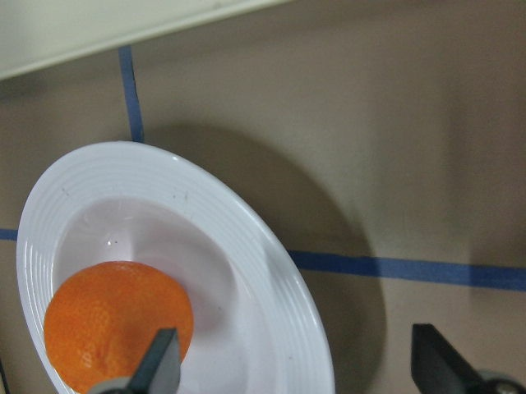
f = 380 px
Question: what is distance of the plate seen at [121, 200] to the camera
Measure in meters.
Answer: Roughly 0.210 m from the viewpoint.

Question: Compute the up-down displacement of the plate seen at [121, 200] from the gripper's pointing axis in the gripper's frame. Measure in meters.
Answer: I'd say 0.050 m up.

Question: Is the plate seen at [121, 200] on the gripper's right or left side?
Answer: Left, judging by the image.

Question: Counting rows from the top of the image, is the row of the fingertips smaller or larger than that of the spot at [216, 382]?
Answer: The row number is smaller for the fingertips.

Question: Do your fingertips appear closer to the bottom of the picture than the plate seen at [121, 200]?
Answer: Yes.

